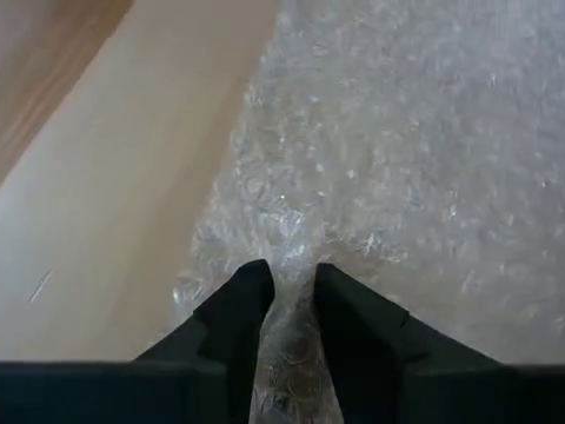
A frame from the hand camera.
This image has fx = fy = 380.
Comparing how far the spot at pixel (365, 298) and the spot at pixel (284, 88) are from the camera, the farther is the spot at pixel (284, 88).
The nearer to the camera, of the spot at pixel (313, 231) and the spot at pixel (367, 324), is the spot at pixel (367, 324).
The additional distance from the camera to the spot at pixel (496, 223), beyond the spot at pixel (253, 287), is 0.024 metres.
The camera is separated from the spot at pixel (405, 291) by 0.107 metres.
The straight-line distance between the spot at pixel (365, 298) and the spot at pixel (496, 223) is 0.053 metres.
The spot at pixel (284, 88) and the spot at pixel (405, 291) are 0.068 metres apart.
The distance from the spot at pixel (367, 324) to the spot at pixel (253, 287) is 0.028 metres.
